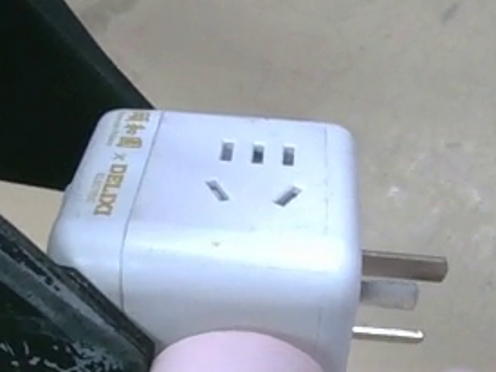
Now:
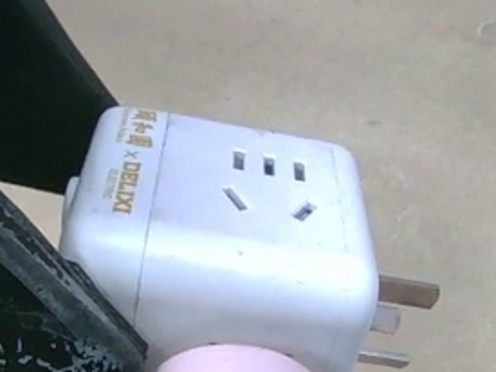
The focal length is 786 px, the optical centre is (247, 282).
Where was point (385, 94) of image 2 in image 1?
[466, 116]
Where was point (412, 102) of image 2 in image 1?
[492, 123]
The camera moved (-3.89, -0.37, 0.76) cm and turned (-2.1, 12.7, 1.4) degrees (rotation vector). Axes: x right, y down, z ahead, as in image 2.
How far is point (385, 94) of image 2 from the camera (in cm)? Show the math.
In image 1: (466, 116)
Lens distortion: small
Without the rotation = (466, 116) rotated by (2.1, -12.7, -1.4) degrees = (283, 89)
Disparity in x = 283 - 385 = -102 px
Pixels from centre = 283 - 247 = 36 px
Depth = (focal length · move right - pixels from centre · move ahead) / disparity = (786 · (-3.89) - 36 · 0.76) / (-102) = (-3057.54 - 27.36) / (-102) = -3084.9 / (-102) = 30.2 cm
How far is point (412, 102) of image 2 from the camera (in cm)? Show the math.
In image 1: (492, 123)
Lens distortion: small
Without the rotation = (492, 123) rotated by (2.1, -12.7, -1.4) degrees = (307, 96)
Disparity in x = 307 - 412 = -105 px
Pixels from centre = 307 - 247 = 60 px
Depth = (focal length · move right - pixels from centre · move ahead) / disparity = (786 · (-3.89) - 60 · 0.76) / (-105) = (-3057.54 - 45.6) / (-105) = -3103.14 / (-105) = 29.6 cm
